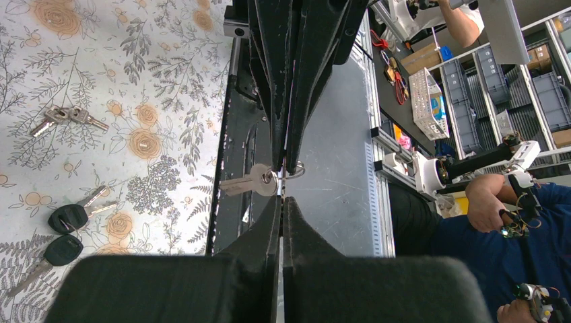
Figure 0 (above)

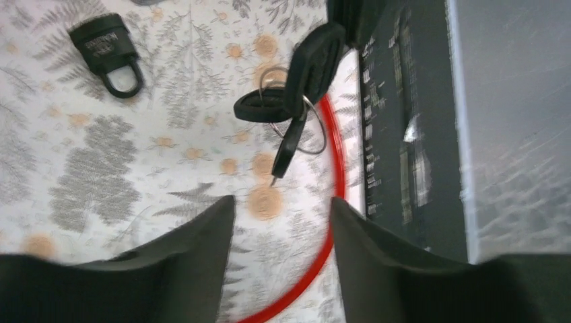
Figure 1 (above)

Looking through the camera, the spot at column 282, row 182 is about 13.0 in away.
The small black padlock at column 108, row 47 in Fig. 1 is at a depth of 12.1 in.
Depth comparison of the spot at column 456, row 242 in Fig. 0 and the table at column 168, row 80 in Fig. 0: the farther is the spot at column 456, row 242 in Fig. 0.
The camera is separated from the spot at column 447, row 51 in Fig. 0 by 163.2 in.
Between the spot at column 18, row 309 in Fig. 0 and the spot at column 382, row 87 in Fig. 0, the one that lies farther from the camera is the spot at column 382, row 87 in Fig. 0.
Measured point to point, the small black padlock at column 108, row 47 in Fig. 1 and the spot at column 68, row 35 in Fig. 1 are 1.7 in apart.
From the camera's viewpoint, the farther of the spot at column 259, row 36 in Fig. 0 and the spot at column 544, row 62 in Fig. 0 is the spot at column 544, row 62 in Fig. 0.
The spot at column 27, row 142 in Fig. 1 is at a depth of 12.2 in.
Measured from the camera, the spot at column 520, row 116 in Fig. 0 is 128.8 in away.
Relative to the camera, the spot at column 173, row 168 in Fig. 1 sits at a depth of 12.6 in.
